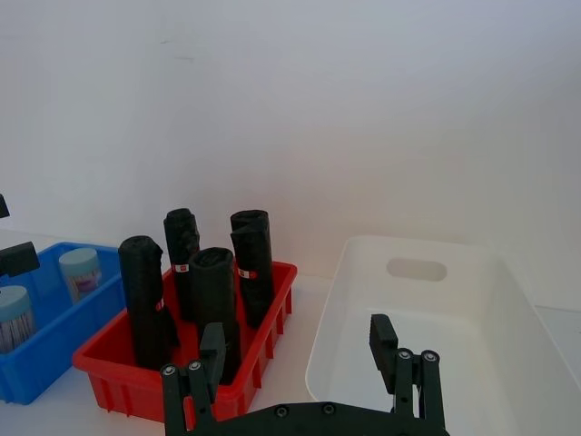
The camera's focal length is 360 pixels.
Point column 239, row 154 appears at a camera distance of 57.9 cm.
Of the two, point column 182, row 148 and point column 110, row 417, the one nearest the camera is point column 110, row 417.
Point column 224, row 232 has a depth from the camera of 64.6 cm.
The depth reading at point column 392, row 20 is 44.8 cm.
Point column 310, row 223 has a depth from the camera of 59.0 cm.
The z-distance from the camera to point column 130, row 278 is 36.7 cm.
